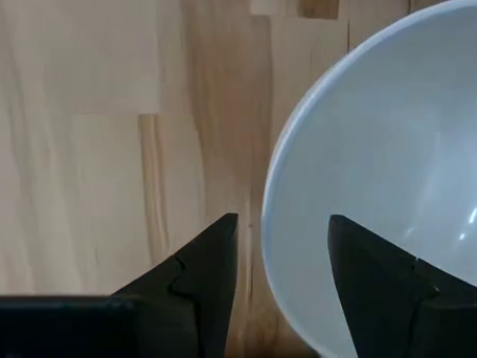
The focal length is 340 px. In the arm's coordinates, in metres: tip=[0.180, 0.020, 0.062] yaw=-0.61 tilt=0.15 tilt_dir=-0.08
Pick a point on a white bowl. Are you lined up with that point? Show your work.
White bowl: at (434, 143)
Where the gripper would land: (258, 167)
Error right in the image ≈ 0.087 m
Error up in the image ≈ 0.016 m
Image right, in the arm's axes = (cos(yaw), sin(yaw)) = (cos(-0.61), sin(-0.61)) = (0.820, -0.573)
Image up, in the arm's axes = (-sin(yaw), cos(yaw)) = (0.573, 0.820)
Move = error right × image right + error up × image up = 0.087 × (0.820, -0.573) + 0.016 × (0.573, 0.820) = (0.081, -0.037) m
Goal = tip + move = (0.180, 0.020) + (0.081, -0.037) = (0.261, -0.017) m
Length of the move = √(0.081² + (-0.037)²) = 0.089 m
Lined up (within 0.02 m)? 0.089 ≥ 0.02, so no
